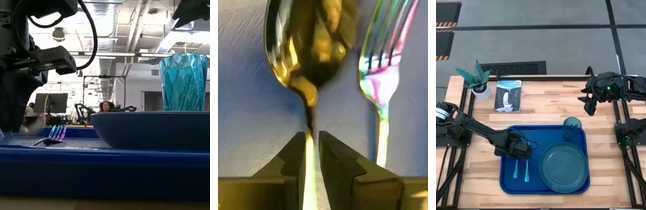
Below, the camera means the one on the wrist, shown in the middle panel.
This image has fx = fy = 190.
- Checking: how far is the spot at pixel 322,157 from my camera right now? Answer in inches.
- It's about 3.9 inches away.
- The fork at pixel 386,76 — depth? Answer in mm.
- Roughly 124 millimetres.
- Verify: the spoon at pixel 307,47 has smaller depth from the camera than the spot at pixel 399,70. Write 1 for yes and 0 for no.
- 1
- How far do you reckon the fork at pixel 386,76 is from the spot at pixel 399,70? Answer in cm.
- Straight line: 1.0 centimetres.
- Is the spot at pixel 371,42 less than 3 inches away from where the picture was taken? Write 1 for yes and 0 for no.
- 0
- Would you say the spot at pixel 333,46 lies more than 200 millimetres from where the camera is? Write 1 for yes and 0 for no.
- 0
